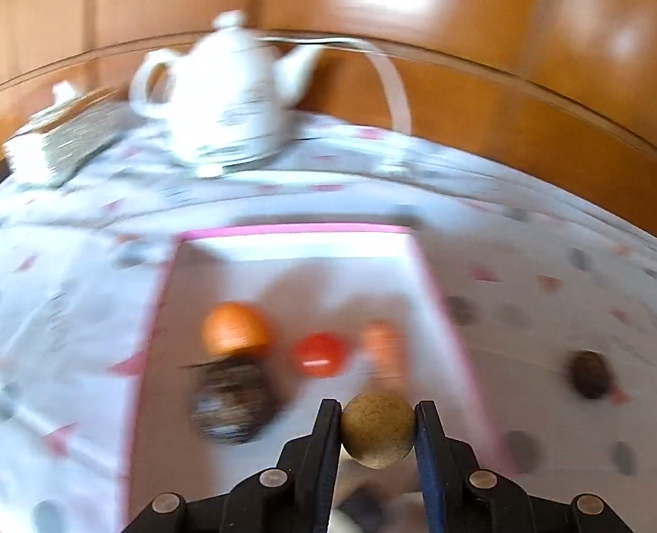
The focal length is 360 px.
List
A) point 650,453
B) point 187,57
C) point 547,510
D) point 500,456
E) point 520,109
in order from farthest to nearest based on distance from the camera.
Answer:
point 520,109 → point 187,57 → point 650,453 → point 500,456 → point 547,510

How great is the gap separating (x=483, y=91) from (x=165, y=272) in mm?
431

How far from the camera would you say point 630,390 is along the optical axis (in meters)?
0.21

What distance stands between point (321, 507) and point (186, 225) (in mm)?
291

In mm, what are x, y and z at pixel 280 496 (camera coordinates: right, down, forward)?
(-12, 49, 66)

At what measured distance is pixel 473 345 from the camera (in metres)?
0.24

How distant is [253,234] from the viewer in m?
0.28

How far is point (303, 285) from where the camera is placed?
0.870 feet

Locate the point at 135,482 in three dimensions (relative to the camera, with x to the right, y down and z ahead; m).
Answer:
(-0.099, 0.098, 0.131)

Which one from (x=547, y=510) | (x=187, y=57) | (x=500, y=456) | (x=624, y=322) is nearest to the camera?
(x=547, y=510)

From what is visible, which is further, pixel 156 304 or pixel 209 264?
pixel 209 264

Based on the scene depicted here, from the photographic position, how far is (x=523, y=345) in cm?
24.3

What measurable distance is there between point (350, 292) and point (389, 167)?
0.19 metres

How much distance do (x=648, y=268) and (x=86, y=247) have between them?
0.65 m

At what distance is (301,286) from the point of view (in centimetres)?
26.4

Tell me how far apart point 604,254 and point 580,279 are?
71 mm

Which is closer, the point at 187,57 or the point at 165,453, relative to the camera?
the point at 165,453

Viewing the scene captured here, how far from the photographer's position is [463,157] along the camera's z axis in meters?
0.45

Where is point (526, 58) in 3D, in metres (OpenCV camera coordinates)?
(0.240, -0.283, 0.355)

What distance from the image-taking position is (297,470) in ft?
0.25

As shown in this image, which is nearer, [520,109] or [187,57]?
[187,57]

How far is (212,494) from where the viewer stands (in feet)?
0.48

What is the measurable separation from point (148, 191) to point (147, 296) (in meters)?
0.16
